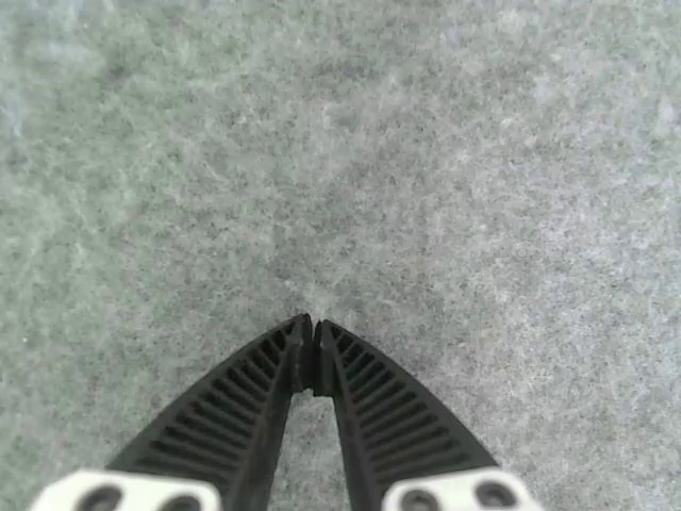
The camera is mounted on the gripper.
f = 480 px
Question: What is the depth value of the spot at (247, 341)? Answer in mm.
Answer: 130 millimeters or so.

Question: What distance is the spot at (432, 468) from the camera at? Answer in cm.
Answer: 7.9 centimeters, roughly.

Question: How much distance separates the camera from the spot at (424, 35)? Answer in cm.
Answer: Around 14.2 centimeters.

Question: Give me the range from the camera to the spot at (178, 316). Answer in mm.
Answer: About 128 millimeters from the camera.

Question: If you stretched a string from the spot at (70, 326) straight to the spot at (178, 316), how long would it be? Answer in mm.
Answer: It comes to 27 millimeters.

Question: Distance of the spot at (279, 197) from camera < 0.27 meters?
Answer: yep

